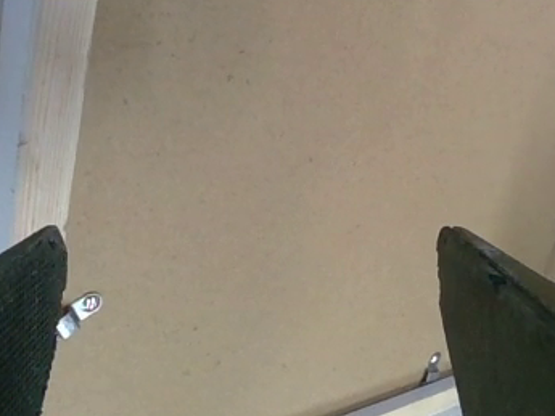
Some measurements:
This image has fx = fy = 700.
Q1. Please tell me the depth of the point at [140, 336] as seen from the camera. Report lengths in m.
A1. around 0.239 metres

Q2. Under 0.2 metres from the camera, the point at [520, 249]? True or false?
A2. false

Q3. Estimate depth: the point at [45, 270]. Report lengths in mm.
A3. around 132 millimetres

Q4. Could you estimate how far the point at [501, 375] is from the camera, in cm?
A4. around 11.5 centimetres

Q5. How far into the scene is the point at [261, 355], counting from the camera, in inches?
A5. around 11.2 inches

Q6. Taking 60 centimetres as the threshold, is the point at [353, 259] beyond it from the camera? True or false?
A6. false

